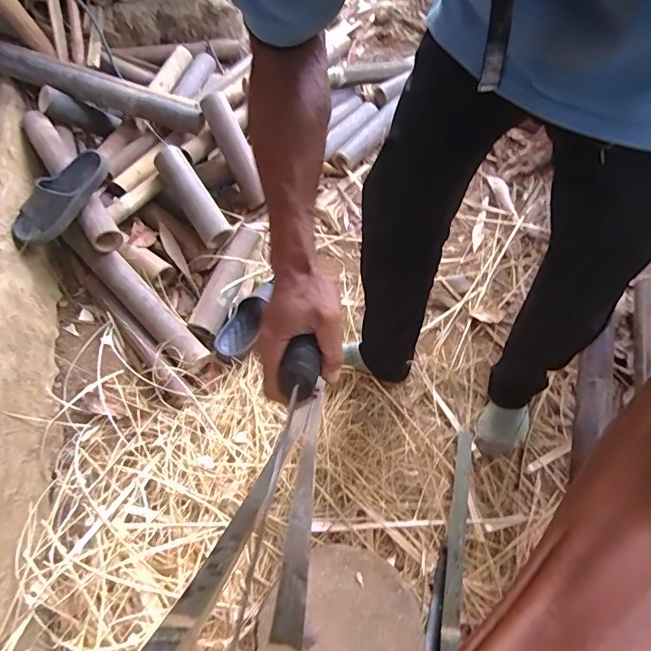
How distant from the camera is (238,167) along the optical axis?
125.8 centimetres

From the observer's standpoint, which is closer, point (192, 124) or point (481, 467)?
point (481, 467)

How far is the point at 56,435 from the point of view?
904 mm

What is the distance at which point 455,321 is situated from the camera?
3.558 ft

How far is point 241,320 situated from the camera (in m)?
1.062

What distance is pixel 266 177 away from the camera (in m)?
0.430

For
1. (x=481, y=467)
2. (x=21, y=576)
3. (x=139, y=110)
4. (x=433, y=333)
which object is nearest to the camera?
(x=21, y=576)

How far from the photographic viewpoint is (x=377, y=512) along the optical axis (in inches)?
34.27

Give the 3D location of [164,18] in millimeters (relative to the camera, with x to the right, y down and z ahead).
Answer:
(-551, -1052, 1495)

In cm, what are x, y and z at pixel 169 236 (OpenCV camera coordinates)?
(-41.6, -23.7, 116.2)

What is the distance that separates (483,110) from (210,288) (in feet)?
2.395

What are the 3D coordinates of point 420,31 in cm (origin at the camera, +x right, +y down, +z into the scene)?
(38.3, -118.1, 175.7)

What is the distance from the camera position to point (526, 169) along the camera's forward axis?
1248mm

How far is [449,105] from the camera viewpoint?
0.640 m

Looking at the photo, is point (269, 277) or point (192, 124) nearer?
point (269, 277)

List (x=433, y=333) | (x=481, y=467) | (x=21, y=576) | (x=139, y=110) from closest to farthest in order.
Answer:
(x=21, y=576) < (x=481, y=467) < (x=433, y=333) < (x=139, y=110)

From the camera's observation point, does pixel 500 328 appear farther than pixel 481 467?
Yes

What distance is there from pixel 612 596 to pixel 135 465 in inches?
36.22

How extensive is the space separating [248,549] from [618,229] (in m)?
0.795

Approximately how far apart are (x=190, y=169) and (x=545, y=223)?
98.4cm

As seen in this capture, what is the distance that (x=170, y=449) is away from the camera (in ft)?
3.005

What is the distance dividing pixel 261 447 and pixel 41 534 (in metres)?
0.416

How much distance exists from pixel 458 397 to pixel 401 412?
0.437 feet
